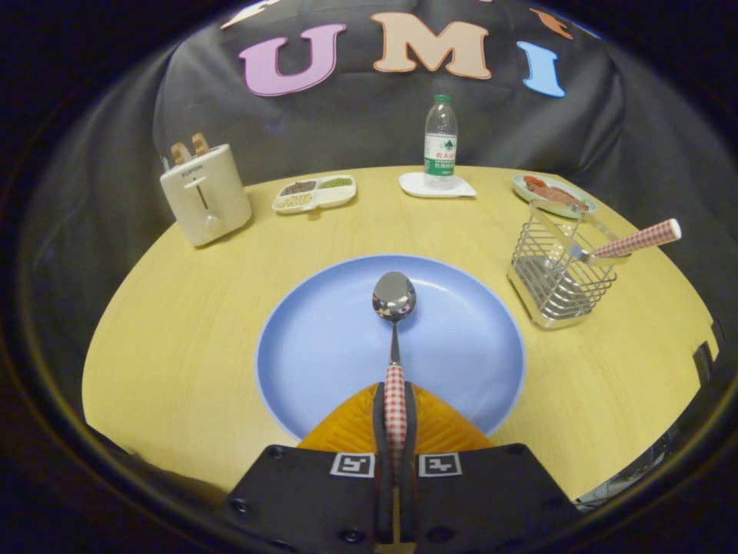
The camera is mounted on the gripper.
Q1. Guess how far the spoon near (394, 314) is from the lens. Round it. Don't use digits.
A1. nineteen centimetres

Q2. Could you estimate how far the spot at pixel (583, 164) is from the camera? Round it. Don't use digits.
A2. fifty-six centimetres

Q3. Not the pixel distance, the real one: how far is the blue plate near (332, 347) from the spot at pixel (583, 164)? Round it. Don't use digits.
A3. one hundred two centimetres

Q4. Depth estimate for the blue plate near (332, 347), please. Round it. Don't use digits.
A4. twenty centimetres

